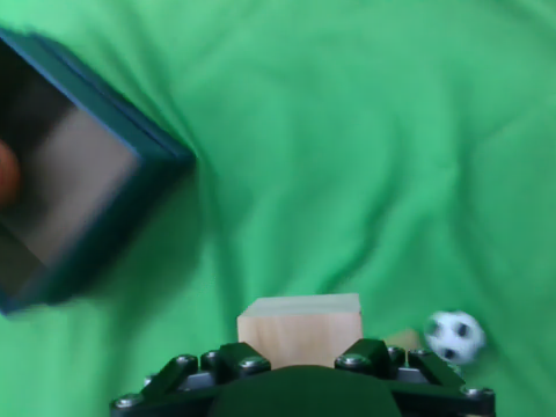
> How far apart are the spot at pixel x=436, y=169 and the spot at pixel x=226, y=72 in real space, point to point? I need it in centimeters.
About 17.0 centimeters, straight-line.
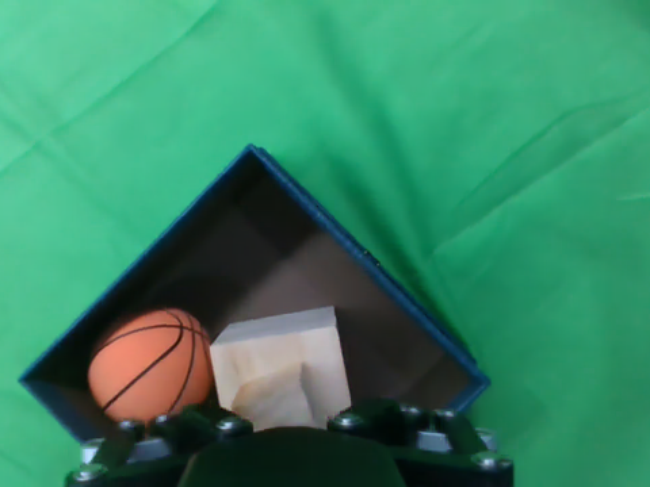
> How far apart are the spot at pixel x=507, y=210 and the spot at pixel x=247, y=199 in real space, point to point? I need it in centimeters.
About 14.1 centimeters, straight-line.
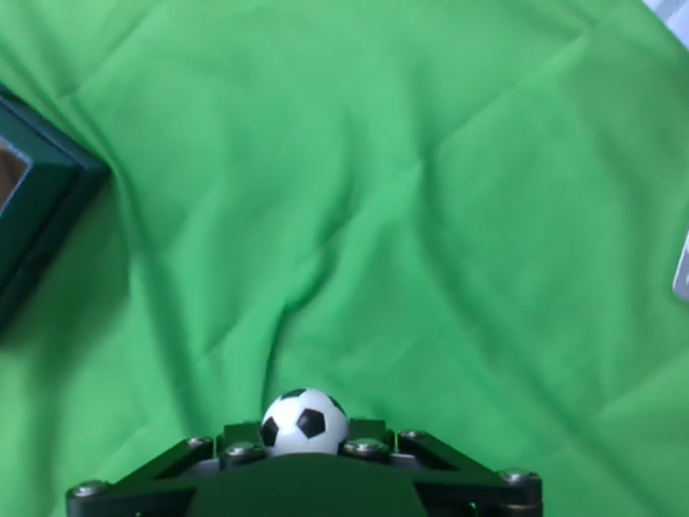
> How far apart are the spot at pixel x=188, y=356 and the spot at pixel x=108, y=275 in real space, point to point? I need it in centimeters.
About 7.4 centimeters, straight-line.
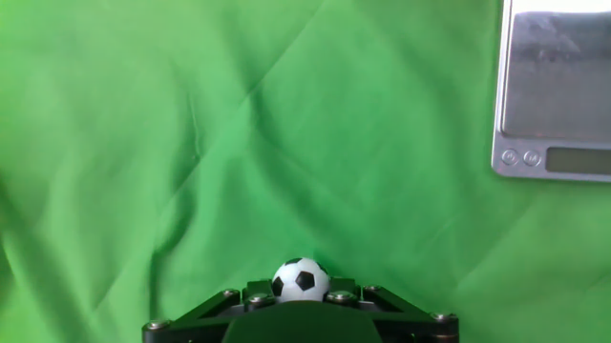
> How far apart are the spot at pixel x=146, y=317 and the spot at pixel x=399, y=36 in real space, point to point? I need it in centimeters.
About 24.7 centimeters, straight-line.
